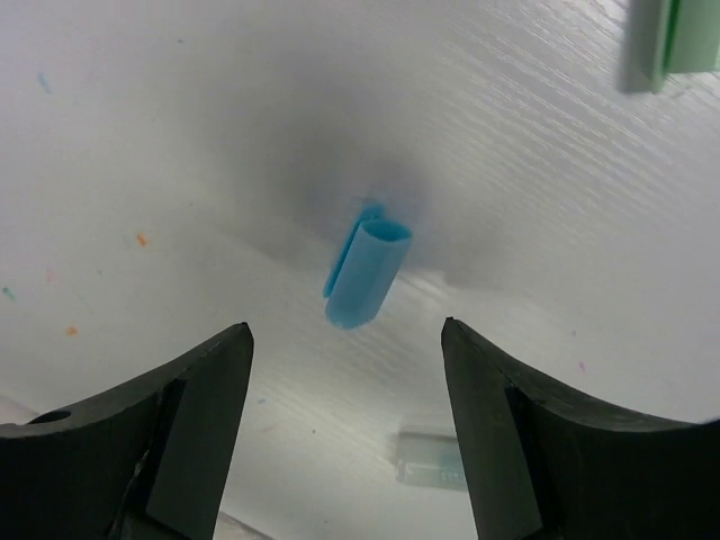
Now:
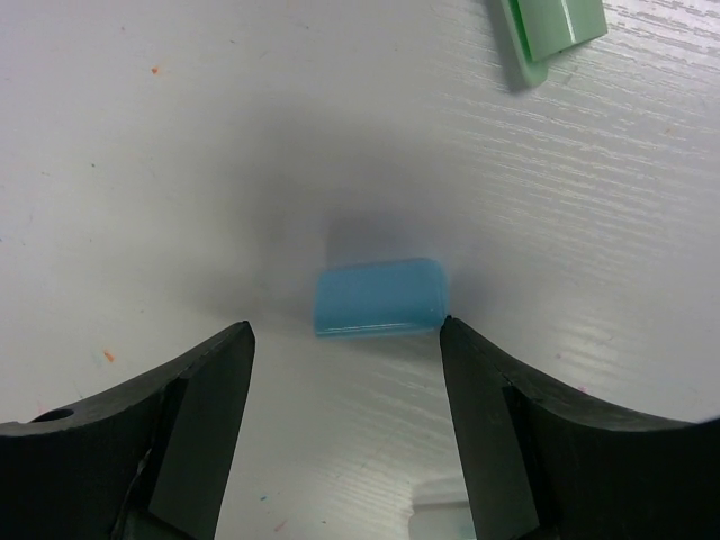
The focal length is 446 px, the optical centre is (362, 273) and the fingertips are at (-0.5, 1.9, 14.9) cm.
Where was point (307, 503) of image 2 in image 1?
[300, 412]
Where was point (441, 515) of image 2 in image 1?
[424, 445]
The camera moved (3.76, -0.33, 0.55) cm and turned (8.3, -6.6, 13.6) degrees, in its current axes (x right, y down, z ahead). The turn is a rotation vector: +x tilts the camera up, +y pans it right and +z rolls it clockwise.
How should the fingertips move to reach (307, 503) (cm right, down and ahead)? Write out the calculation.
In image 1: (300, 412)
Lens distortion: small
Without the rotation = (300, 412) rotated by (-8.3, 6.6, -13.6) degrees = (393, 491)
Disparity in x = 393 − 307 = 86 px
Pixels from centre = 393 − 362 = 31 px
Depth = (focal length × move right − pixels from centre × move ahead) / disparity = (446 × 3.76 − 31 × 0.55) / 86 = (1676.96 − 17.05) / 86 = 1659.91 / 86 = 19.3 cm
Right of the camera = (x − centre x) × depth / focal length = (307 − 362) × 19.3 / 446 = -2.4 cm
Down from the camera = (y − centre y) × depth / focal length = (503 − 273) × 19.3 / 446 = 10.0 cm
Offset = (right, down, depth) − fingertips = (-2.4, 10.0, 19.3) − (-0.5, 1.9, 14.9) = (-1.9, 8.1, 4.4) cm
Between the fingers? no
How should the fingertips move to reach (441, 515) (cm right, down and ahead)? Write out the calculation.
In image 1: (424, 445)
Lens distortion: small
Without the rotation = (424, 445) rotated by (-8.3, 6.6, -13.6) degrees = (534, 502)
Disparity in x = 534 − 441 = 93 px
Pixels from centre = 534 − 362 = 172 px
Depth = (focal length × move right − pixels from centre × move ahead) / disparity = (446 × 3.76 − 172 × 0.55) / 93 = (1676.96 − 94.6) / 93 = 1582.36 / 93 = 17.0 cm
Right of the camera = (x − centre x) × depth / focal length = (441 − 362) × 17.0 / 446 = 3.0 cm
Down from the camera = (y − centre y) × depth / focal length = (515 − 273) × 17.0 / 446 = 9.2 cm
Offset = (right, down, depth) − fingertips = (3.0, 9.2, 17.0) − (-0.5, 1.9, 14.9) = (3.5, 7.3, 2.1) cm
Between the fingers? no
